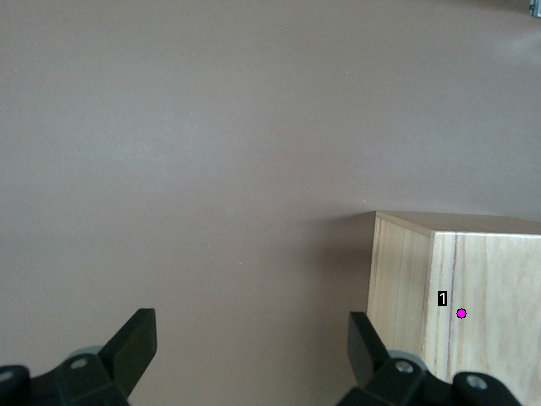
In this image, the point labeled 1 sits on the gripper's right.
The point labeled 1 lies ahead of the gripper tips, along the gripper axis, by 247 millimeters.
